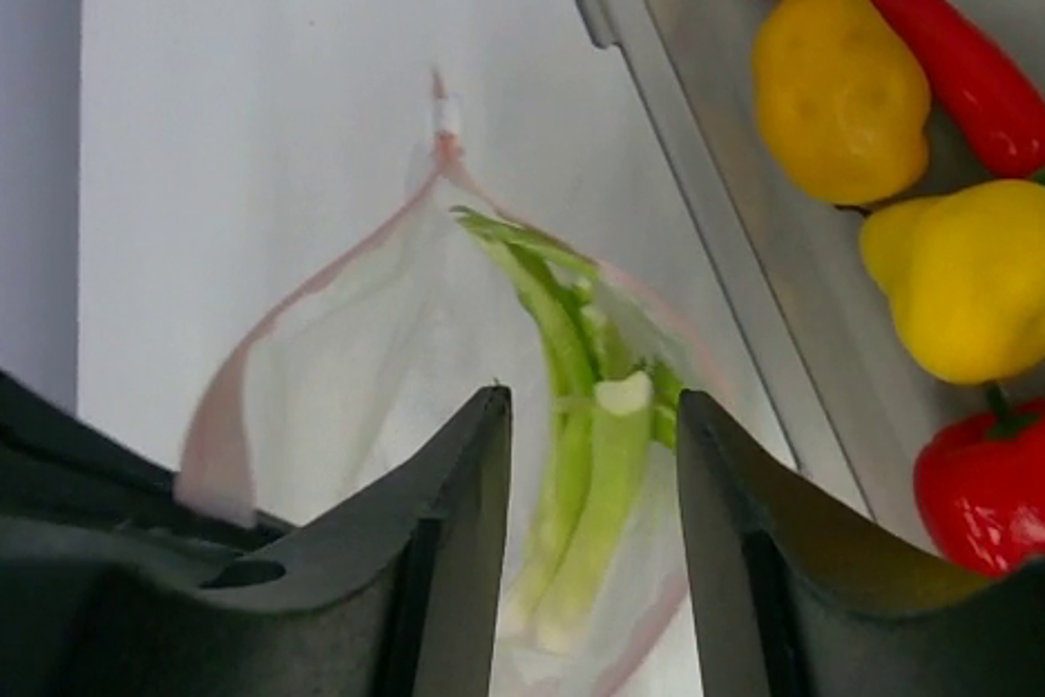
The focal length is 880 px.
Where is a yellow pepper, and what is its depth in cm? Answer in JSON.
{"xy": [983, 280], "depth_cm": 29.8}
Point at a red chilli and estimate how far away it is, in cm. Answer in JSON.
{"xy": [950, 65], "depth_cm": 34.0}
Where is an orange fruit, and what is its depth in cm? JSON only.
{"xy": [836, 90], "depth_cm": 33.3}
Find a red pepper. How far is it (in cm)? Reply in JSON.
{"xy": [1028, 483], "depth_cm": 29.0}
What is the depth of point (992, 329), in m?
0.30
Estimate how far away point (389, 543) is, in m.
0.08
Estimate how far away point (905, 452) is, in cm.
37.2
